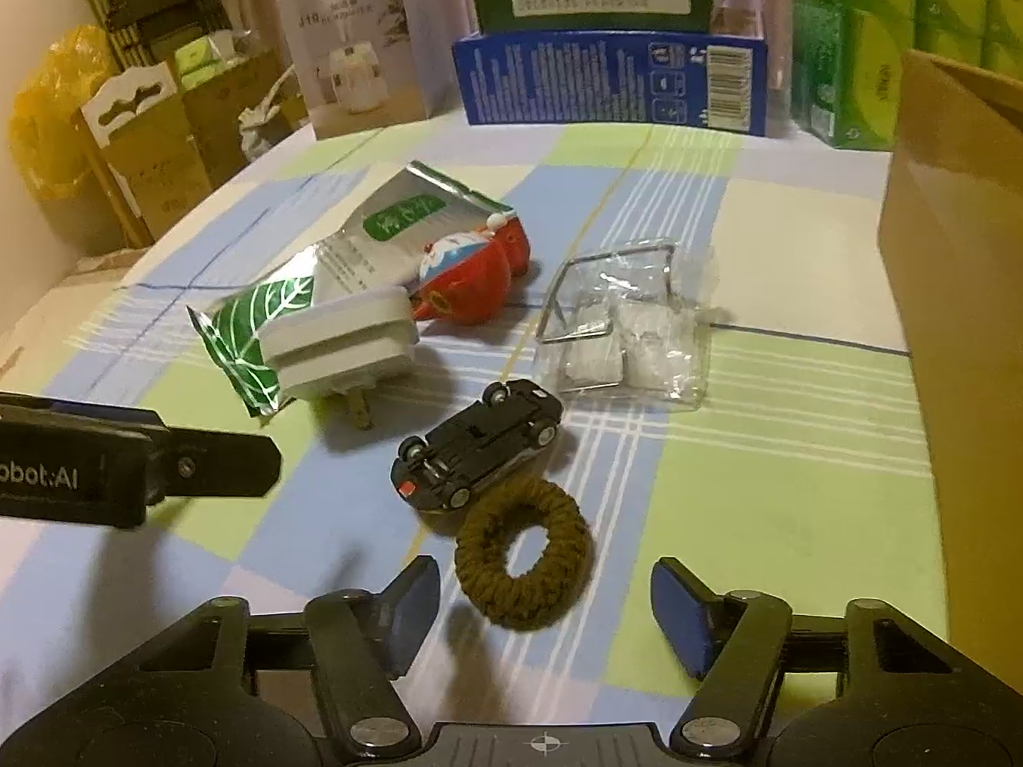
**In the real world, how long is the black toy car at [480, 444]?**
about 6.7 centimetres

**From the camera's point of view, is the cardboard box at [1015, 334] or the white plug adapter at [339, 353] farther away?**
the white plug adapter

